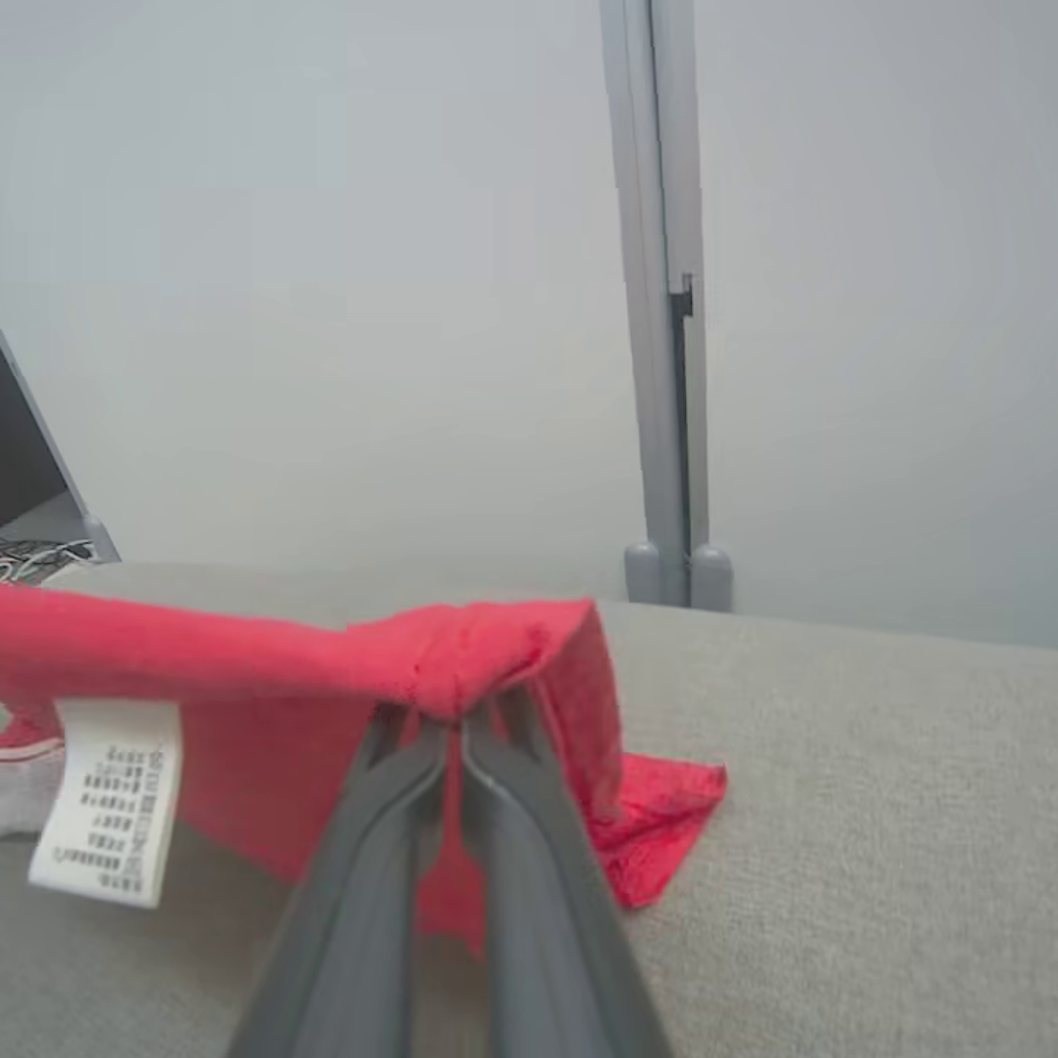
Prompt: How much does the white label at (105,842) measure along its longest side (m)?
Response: 0.031 m

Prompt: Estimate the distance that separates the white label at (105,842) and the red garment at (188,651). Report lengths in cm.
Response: 3.5 cm

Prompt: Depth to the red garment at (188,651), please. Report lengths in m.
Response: 0.107 m

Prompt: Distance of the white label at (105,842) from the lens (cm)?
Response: 11.3 cm

